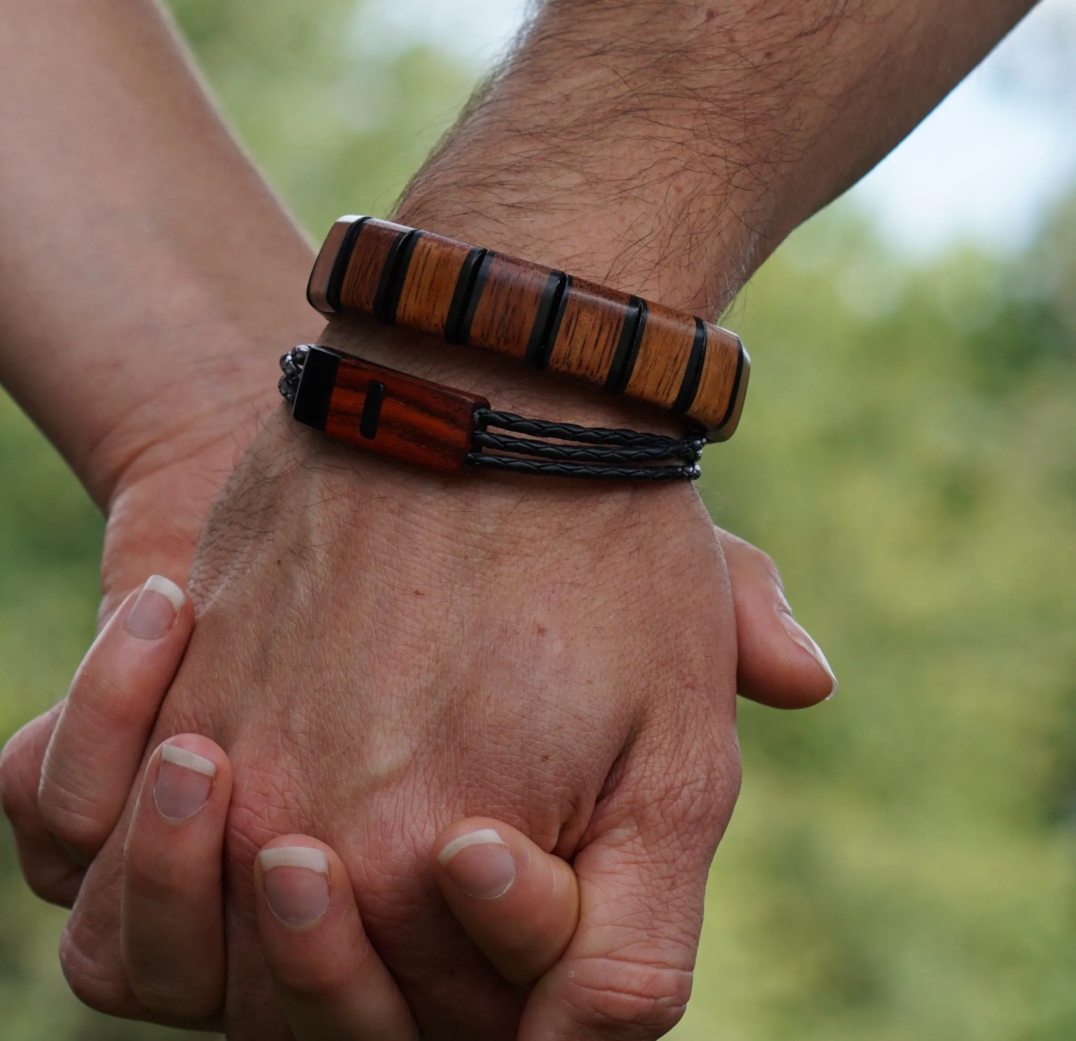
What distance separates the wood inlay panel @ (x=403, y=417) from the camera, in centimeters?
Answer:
25.4 cm
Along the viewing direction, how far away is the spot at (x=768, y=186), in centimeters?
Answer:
27.3 cm
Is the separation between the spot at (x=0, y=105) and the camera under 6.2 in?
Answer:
Nope
